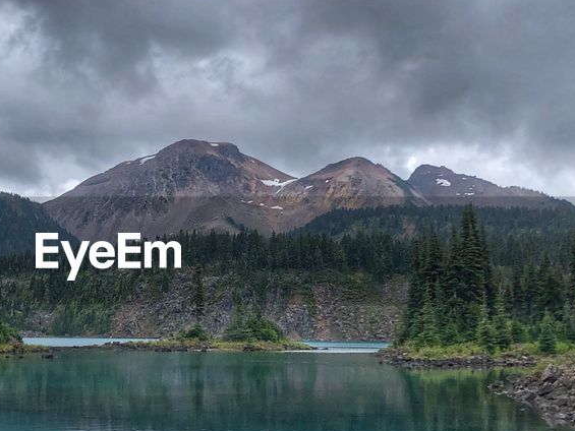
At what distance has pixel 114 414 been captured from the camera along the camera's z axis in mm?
61813

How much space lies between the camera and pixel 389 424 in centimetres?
5922

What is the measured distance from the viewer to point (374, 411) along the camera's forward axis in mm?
67712

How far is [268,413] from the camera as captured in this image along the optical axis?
214ft

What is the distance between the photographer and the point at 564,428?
2220 inches

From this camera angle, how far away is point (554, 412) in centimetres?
6431
